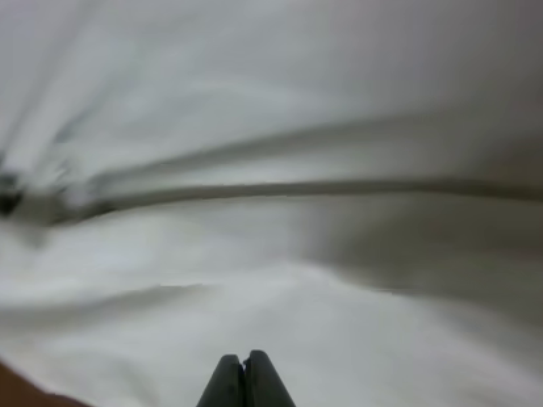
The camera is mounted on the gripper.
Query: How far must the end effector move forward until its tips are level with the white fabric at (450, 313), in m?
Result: ~0.027 meters
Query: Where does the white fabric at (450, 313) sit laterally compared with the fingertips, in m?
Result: 0.058 meters to the right
